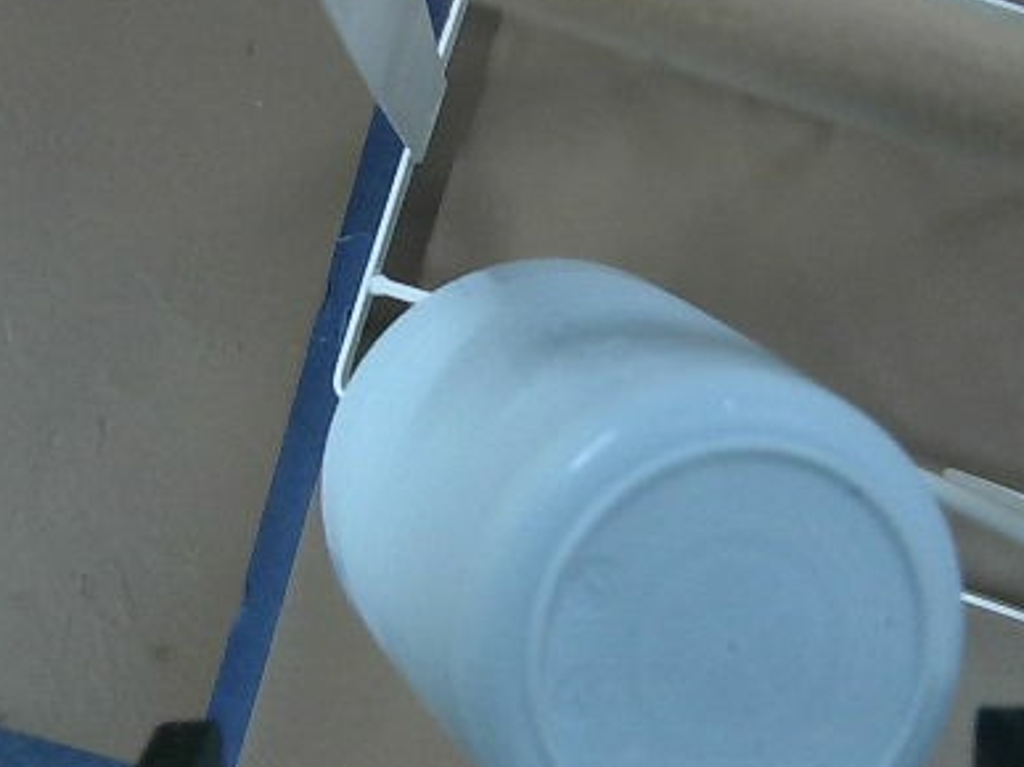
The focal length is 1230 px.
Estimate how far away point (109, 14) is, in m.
0.285
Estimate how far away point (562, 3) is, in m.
0.114
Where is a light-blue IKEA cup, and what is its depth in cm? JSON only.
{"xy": [644, 562], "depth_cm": 12.7}
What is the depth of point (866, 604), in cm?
13.2
